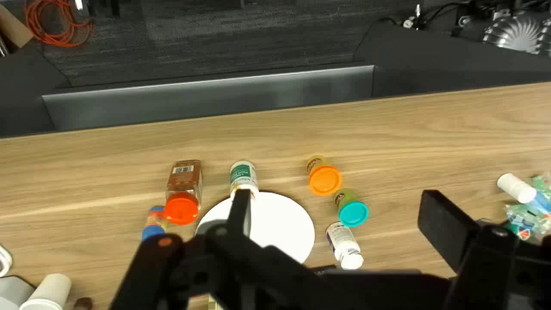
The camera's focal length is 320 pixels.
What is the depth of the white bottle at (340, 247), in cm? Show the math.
Actual size ≈ 4.4 cm
Edges: (333, 251), (355, 241)
Size in the image = sqrt((355 - 333)^2 + (251 - 241)^2) = 24 px
Depth = focal length * actual size / size in the image = 320 * 4.4 / 24 = 58.7 cm
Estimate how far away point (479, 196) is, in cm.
62.4
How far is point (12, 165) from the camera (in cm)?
46.4
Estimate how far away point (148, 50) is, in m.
1.425
